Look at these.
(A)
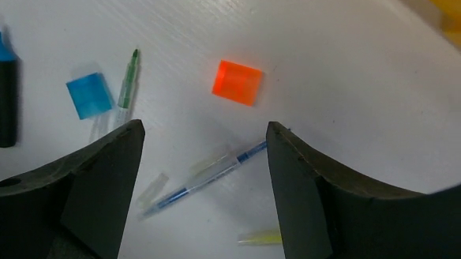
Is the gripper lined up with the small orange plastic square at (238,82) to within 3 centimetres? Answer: No
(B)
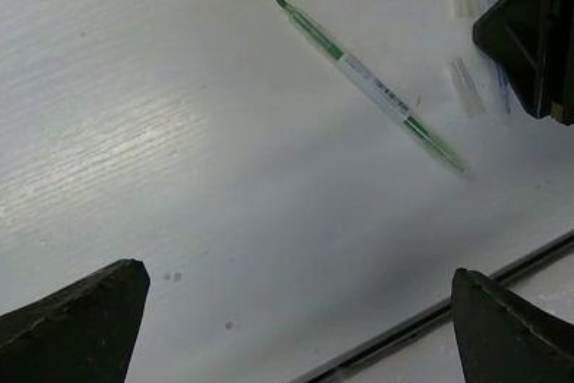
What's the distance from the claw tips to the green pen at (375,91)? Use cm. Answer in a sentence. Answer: Measured at the fingertips, my distance to the green pen at (375,91) is 18.2 centimetres.
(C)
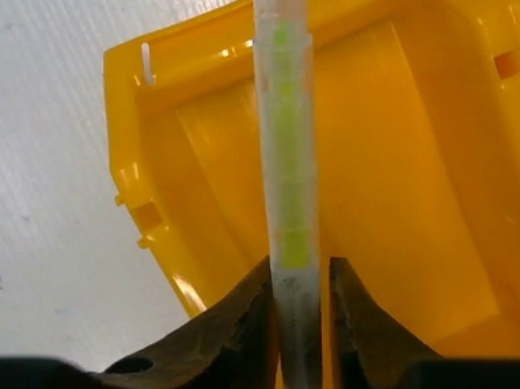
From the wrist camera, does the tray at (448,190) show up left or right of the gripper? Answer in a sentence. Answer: In this image, the tray at (448,190) sits on the gripper's right.
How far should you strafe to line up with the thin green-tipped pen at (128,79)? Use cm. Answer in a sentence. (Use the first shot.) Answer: The side-to-side move that centers the gripper on the thin green-tipped pen at (128,79) is 6.0 centimetres to the left.
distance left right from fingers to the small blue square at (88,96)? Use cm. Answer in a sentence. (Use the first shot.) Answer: The sideways correction needed to align the end effector with the small blue square at (88,96) is 9.1 centimetres to the left.
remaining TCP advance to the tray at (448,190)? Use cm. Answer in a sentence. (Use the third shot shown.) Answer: The approach-axis offset between the TCP and the tray at (448,190) is 7.3 centimetres.
